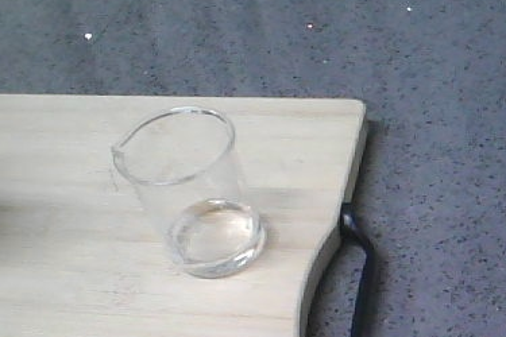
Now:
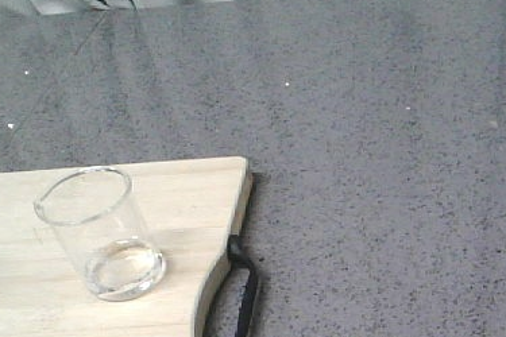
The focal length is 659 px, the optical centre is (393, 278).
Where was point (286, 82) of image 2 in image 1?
[408, 7]
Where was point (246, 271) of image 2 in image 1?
[359, 250]
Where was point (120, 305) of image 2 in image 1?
[209, 283]
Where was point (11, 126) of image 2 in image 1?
[89, 36]
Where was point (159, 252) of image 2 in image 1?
[259, 218]
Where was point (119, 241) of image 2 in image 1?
[212, 201]
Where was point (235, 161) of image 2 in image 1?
[351, 105]
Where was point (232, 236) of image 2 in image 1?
[346, 204]
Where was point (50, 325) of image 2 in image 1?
[124, 300]
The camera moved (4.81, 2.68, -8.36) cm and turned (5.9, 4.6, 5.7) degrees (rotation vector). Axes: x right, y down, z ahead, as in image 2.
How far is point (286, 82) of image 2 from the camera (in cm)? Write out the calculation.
Same point in image 1: (408, 7)
Lens distortion: small
Without the rotation = (408, 7) rotated by (-5.9, -4.6, -5.7) degrees = (333, 85)
Parallax in x = 333 - 286 = 47 px
Pixels from centre = 333 - 393 = -60 px
Depth = (focal length * move right - pixels from centre * move ahead) / parallax = (659 * 4.81 - (-60) * (-8.36)) / 47 = (3169.79 - 501.6) / 47 = 2668.19 / 47 = 56.8 cm
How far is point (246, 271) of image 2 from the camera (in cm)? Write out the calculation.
Same point in image 1: (359, 250)
Lens distortion: small
Without the rotation = (359, 250) rotated by (-5.9, -4.6, -5.7) degrees = (306, 324)
Parallax in x = 306 - 246 = 60 px
Pixels from centre = 306 - 393 = -87 px
Depth = (focal length * move right - pixels from centre * move ahead) / parallax = (659 * 4.81 - (-87) * (-8.36)) / 60 = (3169.79 - 727.32) / 60 = 2442.47 / 60 = 40.7 cm
